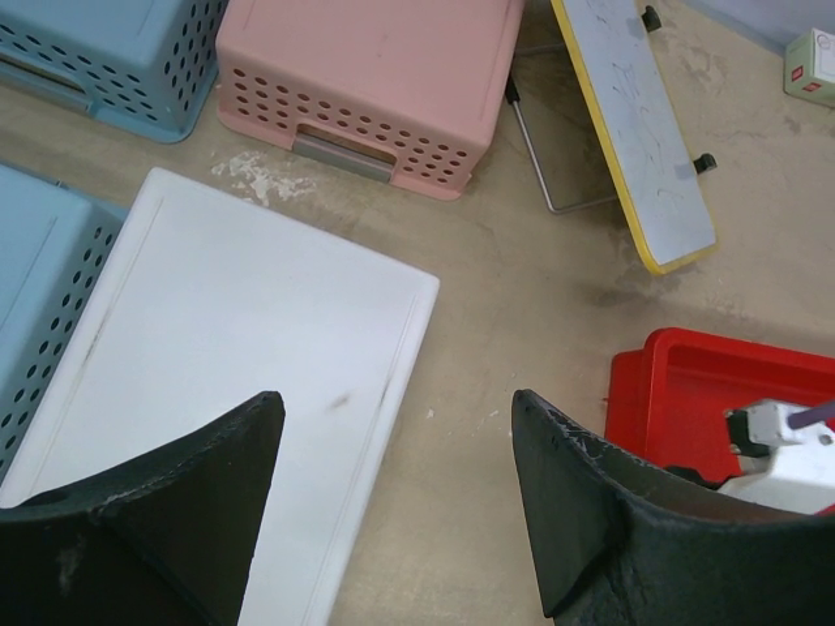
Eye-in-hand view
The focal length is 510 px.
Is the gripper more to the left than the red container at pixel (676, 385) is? Yes.
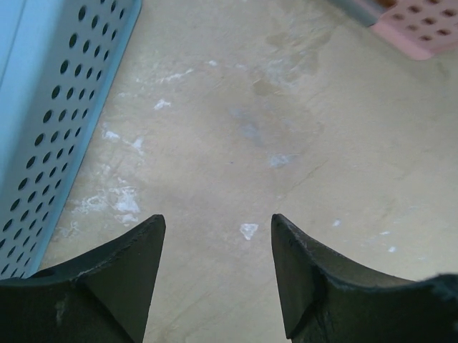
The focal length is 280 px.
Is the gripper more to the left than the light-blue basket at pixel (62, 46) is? No.
